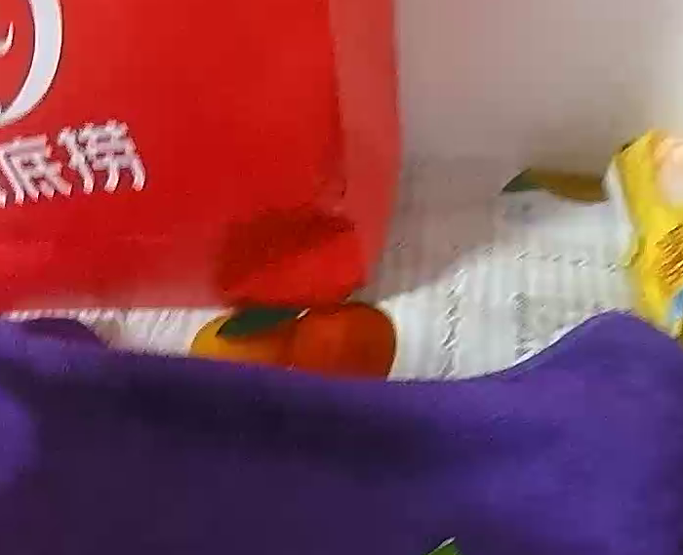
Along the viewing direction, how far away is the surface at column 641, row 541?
Somewhere near 14.3 centimeters.
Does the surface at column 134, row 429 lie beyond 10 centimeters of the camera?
yep
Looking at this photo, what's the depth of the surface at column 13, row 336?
21.0 centimeters or so.
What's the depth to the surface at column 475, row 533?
The depth is 16.5 centimeters.
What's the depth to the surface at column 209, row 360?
Its depth is about 18.9 centimeters.
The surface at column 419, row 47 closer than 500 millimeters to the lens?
yep
